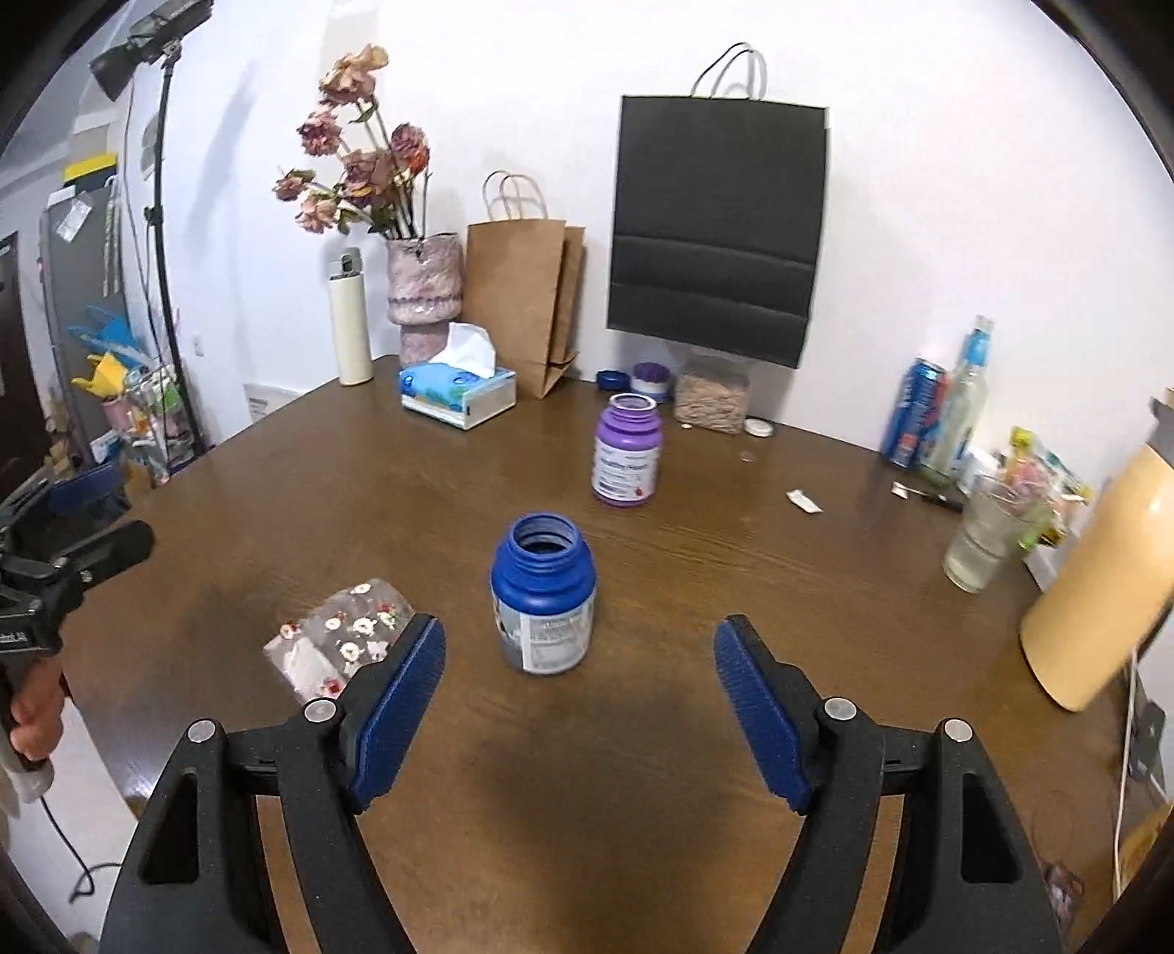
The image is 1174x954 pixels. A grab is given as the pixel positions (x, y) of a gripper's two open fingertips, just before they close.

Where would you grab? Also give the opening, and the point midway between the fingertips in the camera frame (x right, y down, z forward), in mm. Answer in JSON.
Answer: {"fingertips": [[489, 551], [597, 623]], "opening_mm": 84, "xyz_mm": [-24, 50, 256]}

